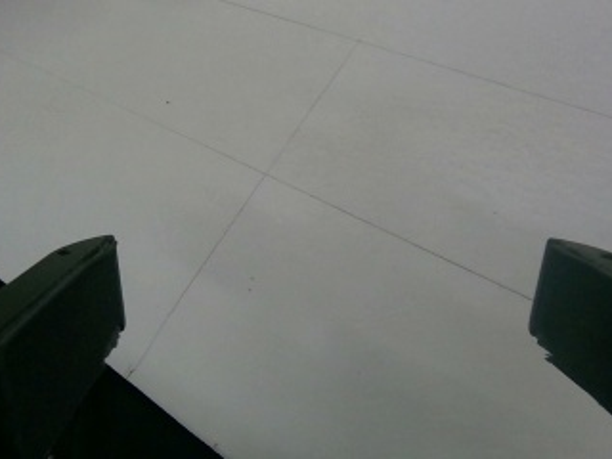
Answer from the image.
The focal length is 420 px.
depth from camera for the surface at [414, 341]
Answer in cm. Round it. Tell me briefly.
Seen from the camera, the surface at [414, 341] lies at a depth of 16 cm.
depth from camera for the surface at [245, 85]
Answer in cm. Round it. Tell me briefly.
Seen from the camera, the surface at [245, 85] lies at a depth of 22 cm.
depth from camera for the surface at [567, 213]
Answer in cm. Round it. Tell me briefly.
Seen from the camera, the surface at [567, 213] lies at a depth of 17 cm.
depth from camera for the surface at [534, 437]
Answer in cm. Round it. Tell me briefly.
Seen from the camera, the surface at [534, 437] lies at a depth of 15 cm.
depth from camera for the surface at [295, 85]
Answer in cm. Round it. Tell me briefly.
Seen from the camera, the surface at [295, 85] lies at a depth of 22 cm.
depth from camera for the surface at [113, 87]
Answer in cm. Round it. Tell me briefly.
Seen from the camera, the surface at [113, 87] lies at a depth of 24 cm.
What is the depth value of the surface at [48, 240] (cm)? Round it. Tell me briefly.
From the lens, the surface at [48, 240] is about 20 cm away.
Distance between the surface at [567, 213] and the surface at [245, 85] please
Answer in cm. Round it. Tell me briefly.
The distance from the surface at [567, 213] to the surface at [245, 85] is 17 cm.
